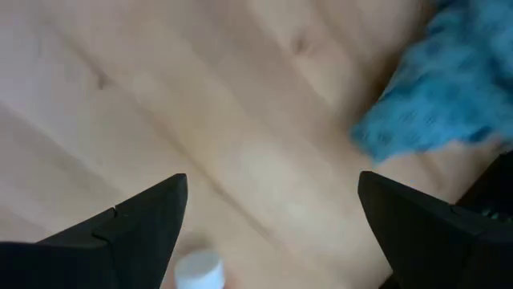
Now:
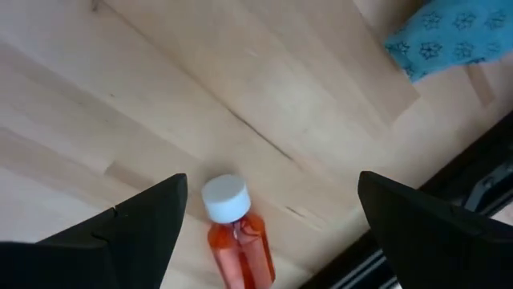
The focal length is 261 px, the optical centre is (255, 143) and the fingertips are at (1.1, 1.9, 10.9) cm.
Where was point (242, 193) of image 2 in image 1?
[217, 270]
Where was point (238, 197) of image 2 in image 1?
[212, 274]
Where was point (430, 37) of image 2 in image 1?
[385, 127]
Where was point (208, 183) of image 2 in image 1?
[183, 258]
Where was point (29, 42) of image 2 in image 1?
[30, 107]
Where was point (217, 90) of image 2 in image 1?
[202, 162]
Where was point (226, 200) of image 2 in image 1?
[199, 276]
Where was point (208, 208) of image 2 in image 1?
[178, 285]
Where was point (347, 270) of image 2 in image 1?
out of view
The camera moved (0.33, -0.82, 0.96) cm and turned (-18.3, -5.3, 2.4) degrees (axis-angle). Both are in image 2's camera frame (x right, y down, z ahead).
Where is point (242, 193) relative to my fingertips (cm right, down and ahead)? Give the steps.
In image 1: (217, 270)
Lens distortion: small, but the point shifts too little to triangulate reliably
Depth by eye ≈ 17.0 cm
Right of the camera = (x - centre x) · depth / focal length = (242 - 255) · 17.0 / 261 = -0.8 cm
Down from the camera = (y - centre y) · depth / focal length = (193 - 143) · 17.0 / 261 = 3.3 cm
Offset = (right, down, depth) - fingertips = (-0.8, 3.3, 17.0) - (1.1, 1.9, 10.9) = (-1.9, 1.4, 6.1) cm
Between the fingers? no
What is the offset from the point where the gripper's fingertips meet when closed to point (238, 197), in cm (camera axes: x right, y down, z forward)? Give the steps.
In image 1: (212, 274)
Lens distortion: small
With the camera's turn undone = (212, 274) rotated by (18.3, 5.3, -2.4) degrees = (243, 182)
Parallax in y = 182 - 197 = -15 px
Pixels from centre = 182 - 143 = 39 px
Depth = (focal length · move down - pixels from centre · move ahead) / parallax = (261 · (-0.82) - 39 · 0.96) / (-15) = (-214.02 - 37.44) / (-15) = -251.46 / (-15) = 16.8 cm
Right of the camera = (x - centre x) · depth / focal length = (238 - 255) · 16.8 / 261 = -1.1 cm
Down from the camera = (y - centre y) · depth / focal length = (197 - 143) · 16.8 / 261 = 3.5 cm
Offset = (right, down, depth) - fingertips = (-1.1, 3.5, 16.8) - (1.1, 1.9, 10.9) = (-2.2, 1.6, 5.9) cm
Between the fingers? no
